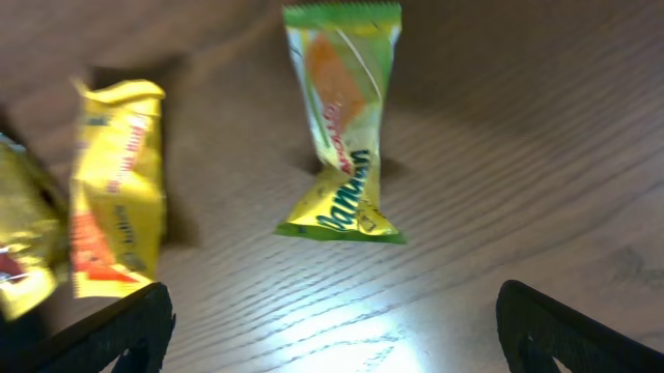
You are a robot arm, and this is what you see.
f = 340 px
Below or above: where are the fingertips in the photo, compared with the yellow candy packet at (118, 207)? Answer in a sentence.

In the photo, the fingertips are below the yellow candy packet at (118, 207).

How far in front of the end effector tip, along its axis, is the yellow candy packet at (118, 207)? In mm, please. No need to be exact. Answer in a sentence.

Depth-wise, along the approach, the yellow candy packet at (118, 207) lies in front of the fingers by 78 mm.

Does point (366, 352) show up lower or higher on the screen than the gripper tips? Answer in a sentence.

In the camera image, point (366, 352) appears lower than the gripper tips.

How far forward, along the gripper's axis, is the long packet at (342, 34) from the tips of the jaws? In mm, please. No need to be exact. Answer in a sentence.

Ignoring sideways offset, the long packet at (342, 34) is ahead of the fingertips along the gripper's axis by 97 mm.

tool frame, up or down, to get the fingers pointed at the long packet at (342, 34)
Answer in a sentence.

In gripper coordinates, pointing straight at the long packet at (342, 34) requires the gripper to move up.

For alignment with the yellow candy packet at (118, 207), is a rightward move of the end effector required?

no

